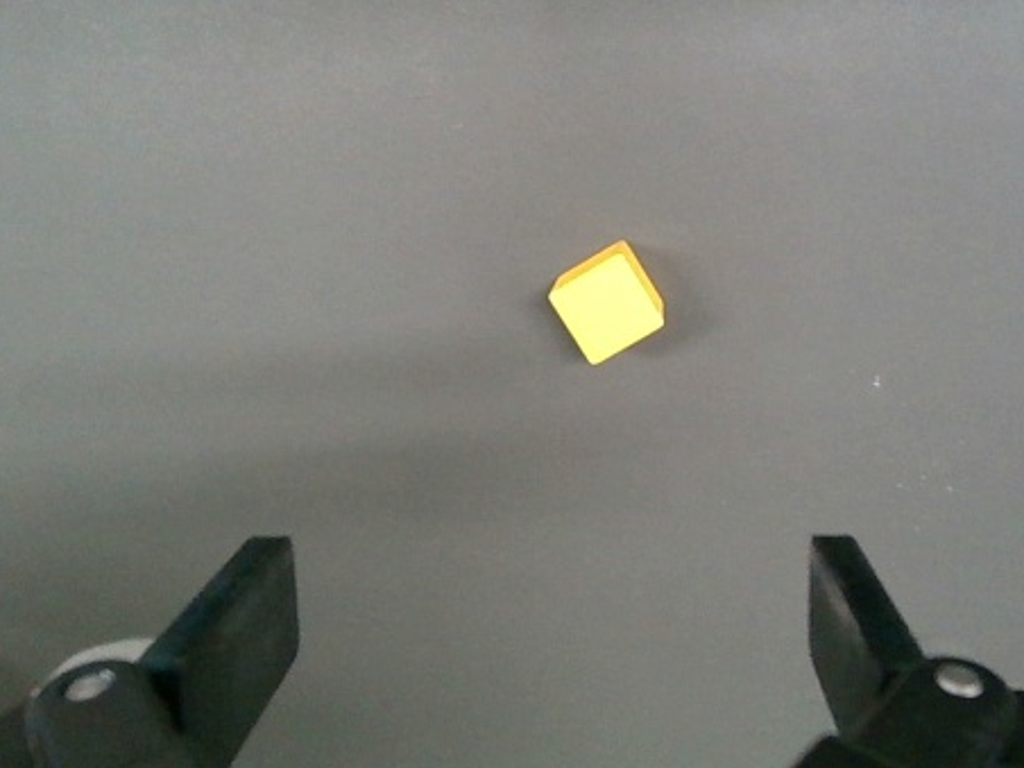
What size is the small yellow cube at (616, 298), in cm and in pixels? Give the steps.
True span ≈ 5.5 cm
Endpoints: (569, 327), (648, 279)
Apparent span = √((648 − 569)² + (327 − 279)²) = 92 px
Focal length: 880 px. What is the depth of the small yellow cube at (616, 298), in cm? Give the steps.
Distance = focal length × true span / apparent span = 880 × 5.5 / 92 = 52.6 cm
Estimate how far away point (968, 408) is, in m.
0.56
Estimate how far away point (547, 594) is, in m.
0.60
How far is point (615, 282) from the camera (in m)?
0.52
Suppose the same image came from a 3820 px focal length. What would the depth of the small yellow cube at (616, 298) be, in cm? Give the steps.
Distance = focal length × true span / apparent span = 3820 × 5.5 / 92 = 228.4 cm
